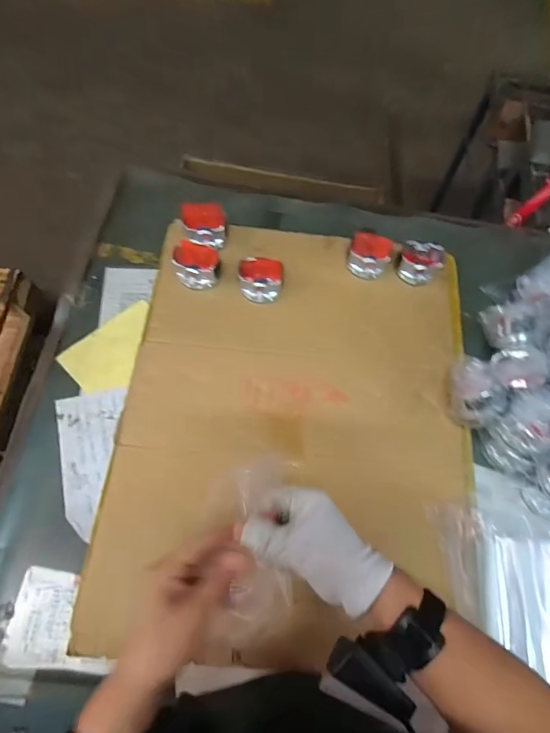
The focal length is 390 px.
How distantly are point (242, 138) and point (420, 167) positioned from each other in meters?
0.860

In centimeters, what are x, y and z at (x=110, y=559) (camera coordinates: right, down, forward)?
(-20.6, 24.5, 48.1)

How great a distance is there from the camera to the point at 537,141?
31.42 inches

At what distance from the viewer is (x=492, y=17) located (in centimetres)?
191.0

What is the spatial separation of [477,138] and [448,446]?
1071mm

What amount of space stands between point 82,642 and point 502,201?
3.770ft

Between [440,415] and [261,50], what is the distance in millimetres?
1936

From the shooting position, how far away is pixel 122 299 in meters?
0.655

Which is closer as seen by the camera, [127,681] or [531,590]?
[127,681]

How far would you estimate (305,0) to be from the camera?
1.792m

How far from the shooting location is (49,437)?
0.548 metres

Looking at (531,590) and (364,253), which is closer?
(531,590)

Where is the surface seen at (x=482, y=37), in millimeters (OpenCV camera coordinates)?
(939, -1464, 1879)

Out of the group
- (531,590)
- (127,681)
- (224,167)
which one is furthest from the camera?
(224,167)

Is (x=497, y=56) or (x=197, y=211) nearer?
(x=197, y=211)

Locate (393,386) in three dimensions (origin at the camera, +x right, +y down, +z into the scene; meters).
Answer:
(0.180, 0.033, 0.583)

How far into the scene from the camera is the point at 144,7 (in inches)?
72.67

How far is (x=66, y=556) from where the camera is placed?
506 mm

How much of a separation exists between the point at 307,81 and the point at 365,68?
26.3cm

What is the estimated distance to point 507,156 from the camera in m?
0.927

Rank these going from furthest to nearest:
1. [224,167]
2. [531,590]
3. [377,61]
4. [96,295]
[377,61] → [224,167] → [96,295] → [531,590]

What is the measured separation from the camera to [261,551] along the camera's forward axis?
30.3 cm

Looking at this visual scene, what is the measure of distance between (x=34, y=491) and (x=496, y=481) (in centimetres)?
62.5
